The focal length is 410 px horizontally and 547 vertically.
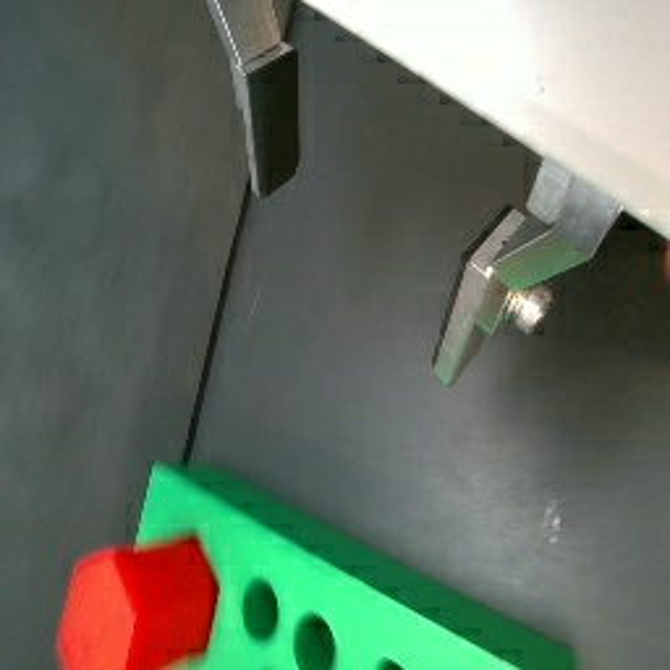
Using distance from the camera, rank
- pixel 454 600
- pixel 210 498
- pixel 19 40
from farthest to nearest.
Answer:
1. pixel 19 40
2. pixel 210 498
3. pixel 454 600

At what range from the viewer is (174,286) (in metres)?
0.291

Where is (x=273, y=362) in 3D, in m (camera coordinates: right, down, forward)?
(-0.037, 0.013, 0.282)

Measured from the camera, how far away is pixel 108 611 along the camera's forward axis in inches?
7.00

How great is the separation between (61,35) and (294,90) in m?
0.200

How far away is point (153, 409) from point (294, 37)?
0.239 metres

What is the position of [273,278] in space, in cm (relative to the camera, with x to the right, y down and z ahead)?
(-3.8, -3.2, 29.3)

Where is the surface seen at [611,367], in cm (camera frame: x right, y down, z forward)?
(13.7, 1.1, 19.5)

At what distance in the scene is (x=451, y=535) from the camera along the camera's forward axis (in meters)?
0.215

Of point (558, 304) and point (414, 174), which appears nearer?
point (558, 304)

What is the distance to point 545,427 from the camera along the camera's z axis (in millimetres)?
204

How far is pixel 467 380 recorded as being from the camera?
0.224 meters

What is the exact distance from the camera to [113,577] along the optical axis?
0.589 ft

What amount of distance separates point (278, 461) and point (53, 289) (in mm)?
169

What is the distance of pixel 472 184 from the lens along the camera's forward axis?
0.240 metres

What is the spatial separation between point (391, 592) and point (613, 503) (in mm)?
107

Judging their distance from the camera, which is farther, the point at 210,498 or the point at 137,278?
the point at 137,278

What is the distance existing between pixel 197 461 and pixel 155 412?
4.0 centimetres

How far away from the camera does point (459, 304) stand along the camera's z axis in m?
0.119

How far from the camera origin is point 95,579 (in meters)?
0.185

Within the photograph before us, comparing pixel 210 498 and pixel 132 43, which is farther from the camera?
pixel 132 43

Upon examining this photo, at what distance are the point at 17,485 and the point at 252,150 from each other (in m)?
0.228

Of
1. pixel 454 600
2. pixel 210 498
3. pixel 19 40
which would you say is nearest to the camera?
pixel 454 600
